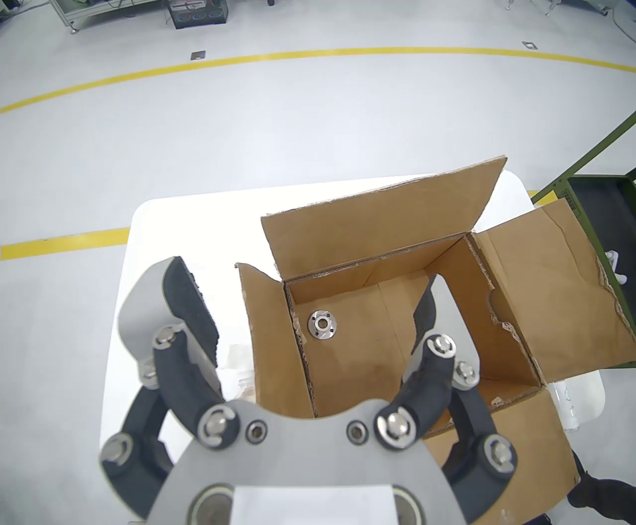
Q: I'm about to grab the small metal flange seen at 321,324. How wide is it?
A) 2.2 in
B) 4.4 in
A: A) 2.2 in
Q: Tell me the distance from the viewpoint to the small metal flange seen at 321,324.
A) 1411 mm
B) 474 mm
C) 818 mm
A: B) 474 mm
